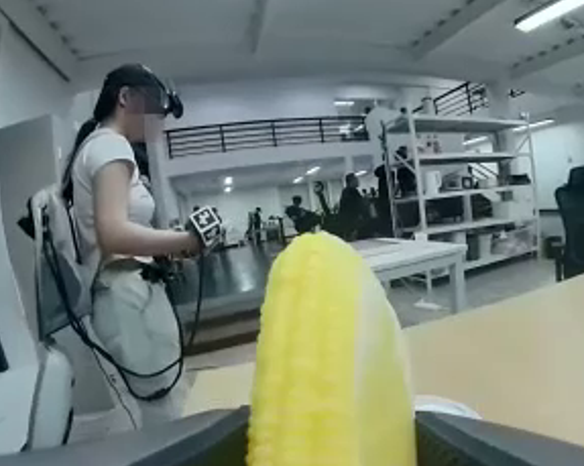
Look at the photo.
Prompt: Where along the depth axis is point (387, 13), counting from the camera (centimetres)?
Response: About 259.8 centimetres

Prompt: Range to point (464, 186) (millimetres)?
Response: About 3170 millimetres

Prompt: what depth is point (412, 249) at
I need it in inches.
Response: About 52.2 inches

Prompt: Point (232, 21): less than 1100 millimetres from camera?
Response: No

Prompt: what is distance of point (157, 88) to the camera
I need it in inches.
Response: About 37.1 inches

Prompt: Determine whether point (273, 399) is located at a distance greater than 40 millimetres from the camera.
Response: Yes

